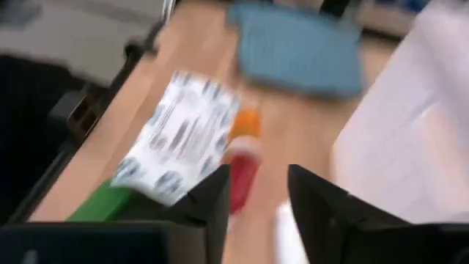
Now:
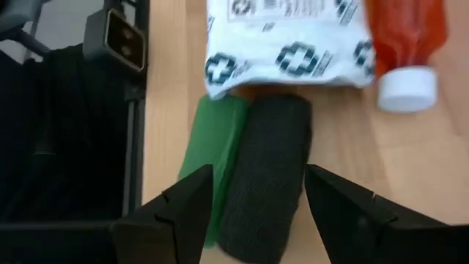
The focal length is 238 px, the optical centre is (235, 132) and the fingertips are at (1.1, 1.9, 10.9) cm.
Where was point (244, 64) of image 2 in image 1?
[138, 175]
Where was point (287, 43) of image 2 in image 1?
[169, 170]
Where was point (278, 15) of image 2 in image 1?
[173, 155]
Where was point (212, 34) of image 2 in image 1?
[135, 146]
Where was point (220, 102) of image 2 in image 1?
[113, 191]
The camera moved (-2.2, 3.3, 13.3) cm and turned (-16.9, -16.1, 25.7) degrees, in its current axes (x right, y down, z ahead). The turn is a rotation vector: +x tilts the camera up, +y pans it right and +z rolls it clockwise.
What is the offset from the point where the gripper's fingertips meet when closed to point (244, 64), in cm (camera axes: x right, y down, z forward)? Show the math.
Same point in image 1: (138, 175)
Lens distortion: small
With the camera's turn undone = (138, 175) rotated by (16.9, 16.1, -25.7) degrees = (220, 126)
Shift in y = 126 − 64 = 62 px
Pixels from centre = 126 − 132 = -6 px
Depth = (focal length × move down − pixels from centre × move ahead) ÷ shift = (238 × 3.3 − (-6) × 13.3) ÷ 62 = (785.4 − (-79.8)) ÷ 62 = 865.2 ÷ 62 = 14.0 cm
Right of the camera = (x − centre x) × depth ÷ focal length = (244 − 235) × 14.0 ÷ 238 = 0.5 cm
Down from the camera = (y − centre y) × depth ÷ focal length = (64 − 132) × 14.0 ÷ 238 = -4.0 cm
From the fingertips = (right, down, depth) − fingertips = (0.5, -4.0, 14.0) − (1.1, 1.9, 10.9) = (-0.6, -5.9, 3.1) cm
Would closing now pinch that exact spot? no
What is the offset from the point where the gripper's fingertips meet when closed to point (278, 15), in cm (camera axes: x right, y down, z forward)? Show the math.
Same point in image 1: (173, 155)
Lens distortion: small
With the camera's turn undone = (173, 155) rotated by (16.9, 16.1, -25.7) degrees = (240, 96)
Shift in y = 96 − 15 = 81 px
Pixels from centre = 96 − 132 = -36 px
Depth = (focal length × move down − pixels from centre × move ahead) ÷ shift = (238 × 3.3 − (-36) × 13.3) ÷ 81 = (785.4 − (-478.8)) ÷ 81 = 1264.2 ÷ 81 = 15.6 cm
Right of the camera = (x − centre x) × depth ÷ focal length = (278 − 235) × 15.6 ÷ 238 = 2.8 cm
Down from the camera = (y − centre y) × depth ÷ focal length = (15 − 132) × 15.6 ÷ 238 = -7.7 cm
From the fingertips = (right, down, depth) − fingertips = (2.8, -7.7, 15.6) − (1.1, 1.9, 10.9) = (1.7, -9.6, 4.7) cm
Would closing now pinch that exact spot? no
